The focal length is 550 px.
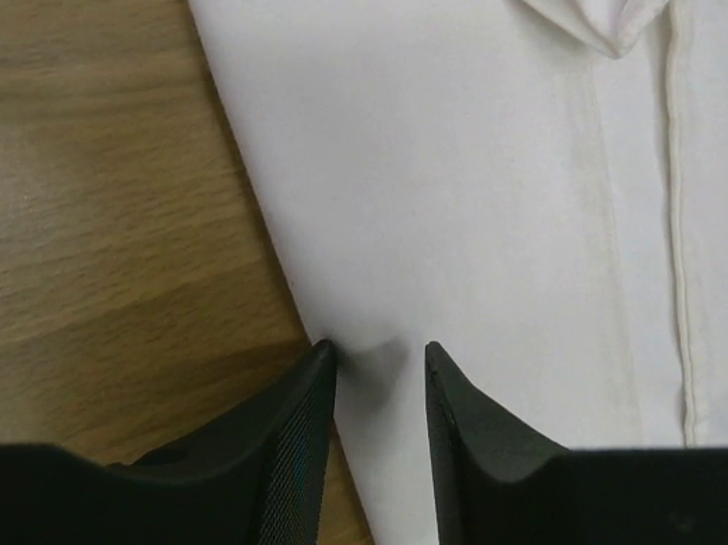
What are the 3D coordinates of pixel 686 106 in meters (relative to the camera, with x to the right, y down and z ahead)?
(0.110, -0.057, 0.179)

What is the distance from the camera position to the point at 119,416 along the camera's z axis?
136 millimetres

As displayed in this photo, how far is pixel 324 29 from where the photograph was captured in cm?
13.2

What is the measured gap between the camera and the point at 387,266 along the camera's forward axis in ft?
0.497

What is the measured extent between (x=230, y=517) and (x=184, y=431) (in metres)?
0.087

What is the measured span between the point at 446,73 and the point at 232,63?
0.181 feet

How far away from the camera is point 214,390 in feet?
0.472

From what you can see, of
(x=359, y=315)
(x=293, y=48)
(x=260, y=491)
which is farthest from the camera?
(x=359, y=315)

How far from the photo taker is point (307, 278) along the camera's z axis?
5.74 inches

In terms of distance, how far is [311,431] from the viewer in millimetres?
112

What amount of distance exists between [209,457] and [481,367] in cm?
11.0

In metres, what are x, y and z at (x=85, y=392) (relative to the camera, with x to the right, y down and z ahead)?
(-0.066, 0.029, 0.133)

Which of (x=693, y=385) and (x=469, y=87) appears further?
(x=693, y=385)

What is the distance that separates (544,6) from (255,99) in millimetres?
82

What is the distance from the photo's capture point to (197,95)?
0.130m

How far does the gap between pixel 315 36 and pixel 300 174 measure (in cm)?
3.3

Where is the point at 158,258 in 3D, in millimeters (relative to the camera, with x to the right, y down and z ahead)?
(-49, -3, 133)

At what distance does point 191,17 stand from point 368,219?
0.206 feet

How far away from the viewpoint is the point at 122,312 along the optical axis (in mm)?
132

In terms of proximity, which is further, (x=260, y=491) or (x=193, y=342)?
(x=193, y=342)

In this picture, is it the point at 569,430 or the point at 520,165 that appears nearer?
the point at 520,165

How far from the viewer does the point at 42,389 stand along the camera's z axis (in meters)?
0.129

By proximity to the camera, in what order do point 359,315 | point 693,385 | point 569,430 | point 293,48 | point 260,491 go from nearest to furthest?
point 260,491
point 293,48
point 359,315
point 569,430
point 693,385
